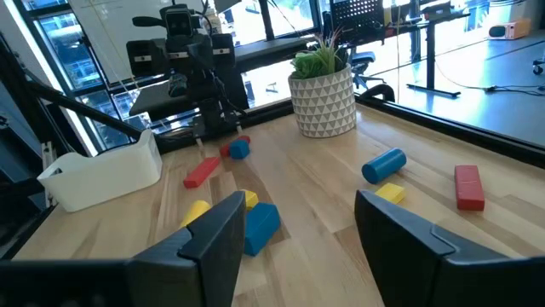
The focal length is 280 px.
Do we move right or left to line up with the blue block at (264, 217)? That's left.
How far do you have to raise or lower the gripper, in its own frame, to point straight at the blue block at (264, 217)? No need to be exact. Approximately 0.13 m down.
how far till the fingertips are even with the red block at (470, 194)
No need to be exact. About 0.18 m, forward only.
The yellow block at (390, 192) - right of the hand or not? Yes.
Going 0.1 m along the direction the fingers point: short of the blue block at (264, 217) still? Yes.
My fingers vs the red block at (470, 194): how far apart, left to right? No need to be exact. About 0.21 m to the right.
What forward distance along the tool axis separates the fingertips from the yellow block at (390, 192)? No need to be exact. 0.21 m from the fingertips.
